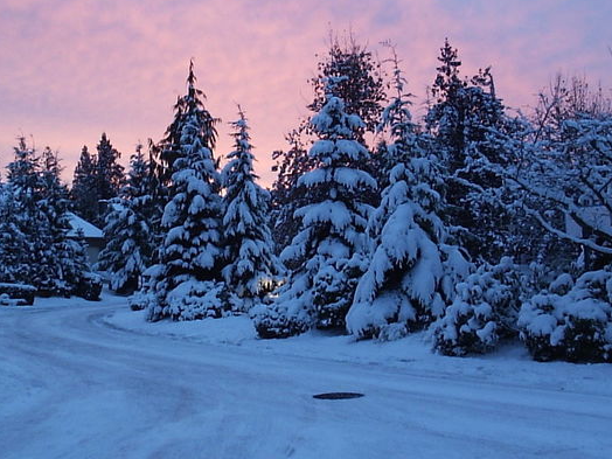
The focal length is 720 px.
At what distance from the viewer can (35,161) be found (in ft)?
185

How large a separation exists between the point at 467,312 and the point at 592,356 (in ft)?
8.20

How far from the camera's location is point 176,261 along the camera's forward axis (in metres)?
31.4

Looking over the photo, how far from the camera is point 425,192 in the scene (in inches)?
752

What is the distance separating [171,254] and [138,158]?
2773 centimetres

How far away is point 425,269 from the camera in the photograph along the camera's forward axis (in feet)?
60.5

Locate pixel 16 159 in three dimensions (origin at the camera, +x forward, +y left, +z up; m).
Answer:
(57.14, 23.80, 5.68)

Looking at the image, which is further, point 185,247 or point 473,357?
point 185,247

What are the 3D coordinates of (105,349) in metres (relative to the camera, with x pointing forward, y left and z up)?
(18.41, 5.12, -3.05)

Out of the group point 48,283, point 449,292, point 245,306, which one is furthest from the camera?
point 48,283

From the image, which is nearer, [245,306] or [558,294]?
[558,294]

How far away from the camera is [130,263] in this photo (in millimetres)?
55565

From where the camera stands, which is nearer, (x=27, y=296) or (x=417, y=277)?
(x=417, y=277)

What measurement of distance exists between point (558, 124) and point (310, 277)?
8996mm

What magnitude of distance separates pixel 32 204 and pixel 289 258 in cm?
3695

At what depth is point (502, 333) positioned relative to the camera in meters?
15.4

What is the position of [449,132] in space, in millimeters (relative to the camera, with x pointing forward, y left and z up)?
(31240, -5987, 4155)

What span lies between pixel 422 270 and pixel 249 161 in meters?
14.6

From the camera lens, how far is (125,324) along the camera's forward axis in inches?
1152

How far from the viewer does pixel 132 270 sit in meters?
56.1

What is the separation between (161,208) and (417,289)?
36524mm

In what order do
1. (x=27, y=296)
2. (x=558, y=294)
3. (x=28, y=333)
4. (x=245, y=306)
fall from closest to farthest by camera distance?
1. (x=558, y=294)
2. (x=28, y=333)
3. (x=245, y=306)
4. (x=27, y=296)

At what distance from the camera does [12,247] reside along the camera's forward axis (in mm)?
53356
